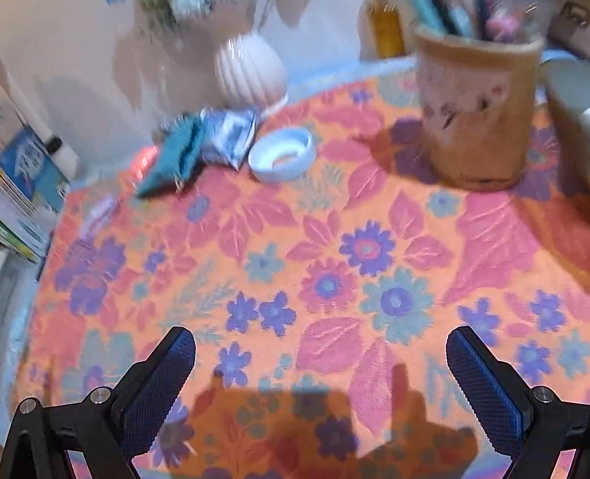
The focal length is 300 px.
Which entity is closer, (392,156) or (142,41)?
(392,156)

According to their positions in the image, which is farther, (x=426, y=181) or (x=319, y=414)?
(x=426, y=181)

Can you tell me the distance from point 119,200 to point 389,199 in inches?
15.01

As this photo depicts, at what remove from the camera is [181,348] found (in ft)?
0.320

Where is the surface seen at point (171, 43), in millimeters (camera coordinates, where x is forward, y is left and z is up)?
(389, 206, 315)

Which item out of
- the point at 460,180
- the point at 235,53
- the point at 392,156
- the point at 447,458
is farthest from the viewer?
the point at 235,53

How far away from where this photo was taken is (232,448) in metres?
0.156

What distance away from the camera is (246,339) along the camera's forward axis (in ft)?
0.661

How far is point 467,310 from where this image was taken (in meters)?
0.158

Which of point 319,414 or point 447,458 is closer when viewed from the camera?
point 447,458

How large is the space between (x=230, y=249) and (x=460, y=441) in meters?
0.223

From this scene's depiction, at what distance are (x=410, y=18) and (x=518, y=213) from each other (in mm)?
387

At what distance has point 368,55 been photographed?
1.405ft

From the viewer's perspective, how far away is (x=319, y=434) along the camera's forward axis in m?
0.147

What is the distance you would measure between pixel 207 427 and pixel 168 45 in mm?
514

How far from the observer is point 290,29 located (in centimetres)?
39.3

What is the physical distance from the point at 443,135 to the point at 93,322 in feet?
1.226

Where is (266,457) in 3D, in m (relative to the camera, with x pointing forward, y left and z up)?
(0.147, 0.020, -0.129)

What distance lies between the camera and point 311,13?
14.65 inches

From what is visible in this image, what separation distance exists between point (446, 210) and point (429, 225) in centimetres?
2.0

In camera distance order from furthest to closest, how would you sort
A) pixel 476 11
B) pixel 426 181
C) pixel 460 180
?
pixel 426 181 → pixel 460 180 → pixel 476 11

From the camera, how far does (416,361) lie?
0.153m

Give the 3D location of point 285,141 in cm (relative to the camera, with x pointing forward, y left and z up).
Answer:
(31.7, 1.2, 10.6)
